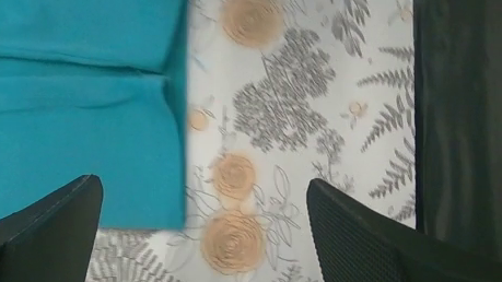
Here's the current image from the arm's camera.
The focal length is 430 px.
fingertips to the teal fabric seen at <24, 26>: 195 mm
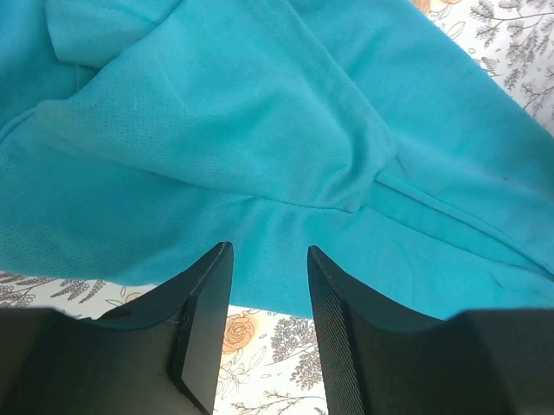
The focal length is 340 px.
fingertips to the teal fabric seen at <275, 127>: 80 mm
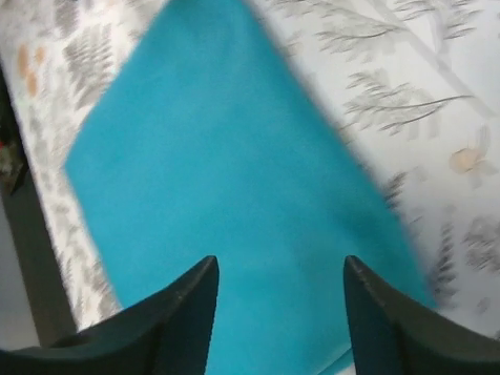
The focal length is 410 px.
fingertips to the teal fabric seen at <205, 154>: 131 mm
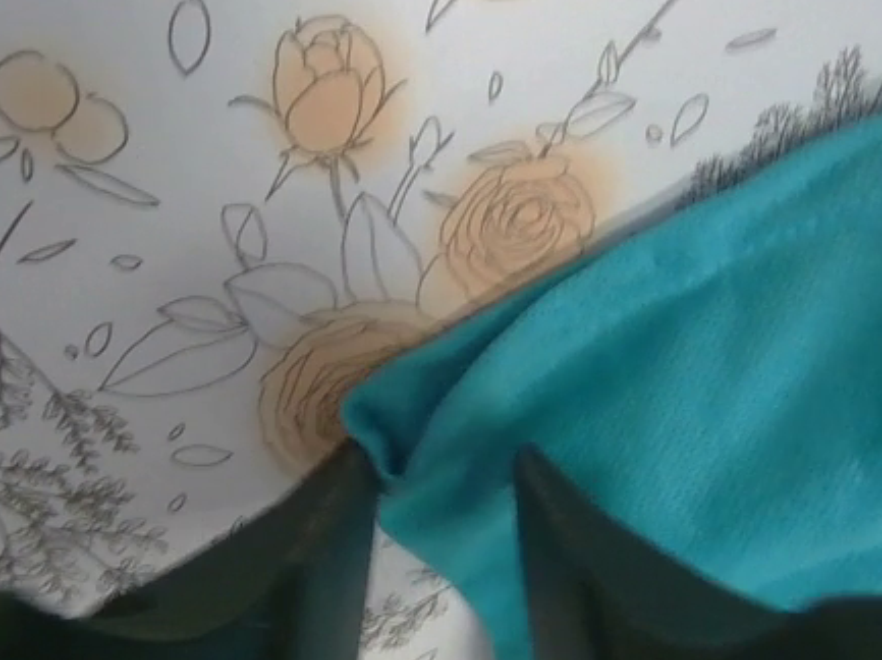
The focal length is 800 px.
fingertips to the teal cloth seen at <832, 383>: 74 mm
